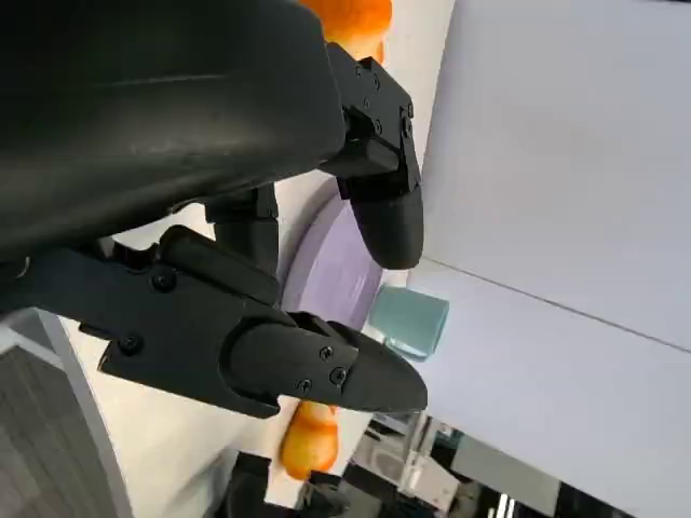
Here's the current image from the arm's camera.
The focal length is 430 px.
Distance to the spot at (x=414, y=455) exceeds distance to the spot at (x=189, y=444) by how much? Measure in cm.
146.4
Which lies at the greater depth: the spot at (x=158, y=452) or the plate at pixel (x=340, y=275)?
plate at pixel (x=340, y=275)
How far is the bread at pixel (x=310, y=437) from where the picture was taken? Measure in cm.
43.8
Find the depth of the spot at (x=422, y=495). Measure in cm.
315.0
